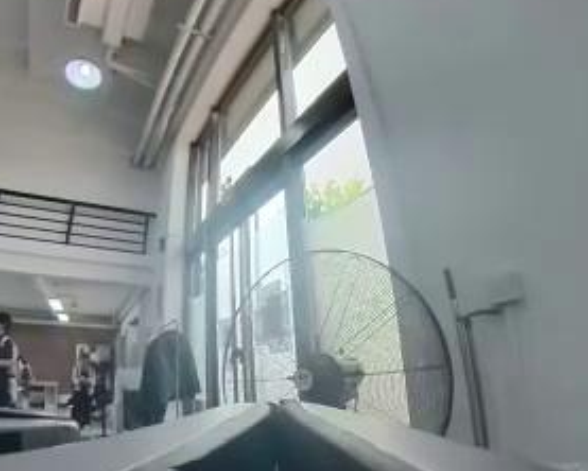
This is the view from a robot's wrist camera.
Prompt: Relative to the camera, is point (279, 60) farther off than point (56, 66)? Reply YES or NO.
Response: NO

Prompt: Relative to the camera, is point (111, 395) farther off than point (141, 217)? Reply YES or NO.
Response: NO

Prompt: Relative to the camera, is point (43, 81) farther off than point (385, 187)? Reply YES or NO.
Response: YES

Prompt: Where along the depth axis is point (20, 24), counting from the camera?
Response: That's 12.3 ft.

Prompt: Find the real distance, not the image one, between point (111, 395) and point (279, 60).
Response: 17.2 ft

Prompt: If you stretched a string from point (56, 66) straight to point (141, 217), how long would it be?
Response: Estimated: 10.3 ft.

